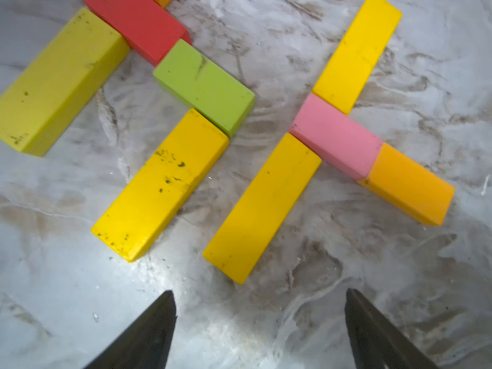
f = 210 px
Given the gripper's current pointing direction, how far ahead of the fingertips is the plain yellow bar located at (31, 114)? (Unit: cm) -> Around 6.2 cm.
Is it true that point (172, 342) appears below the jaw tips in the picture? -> Yep.
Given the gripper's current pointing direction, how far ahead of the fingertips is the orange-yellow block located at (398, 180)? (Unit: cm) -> Around 6.5 cm.
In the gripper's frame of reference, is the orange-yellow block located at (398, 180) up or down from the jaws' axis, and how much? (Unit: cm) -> Up: 2.7 cm.
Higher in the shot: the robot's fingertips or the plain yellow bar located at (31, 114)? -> The plain yellow bar located at (31, 114).
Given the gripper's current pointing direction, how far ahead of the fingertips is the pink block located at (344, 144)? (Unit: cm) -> Around 7.3 cm.
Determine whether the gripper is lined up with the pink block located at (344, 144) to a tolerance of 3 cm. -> Nope.
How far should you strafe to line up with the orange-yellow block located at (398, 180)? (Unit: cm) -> Right: 9.2 cm.
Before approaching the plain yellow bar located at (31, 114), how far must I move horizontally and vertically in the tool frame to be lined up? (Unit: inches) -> Left: 5.4 in, up: 2.7 in.
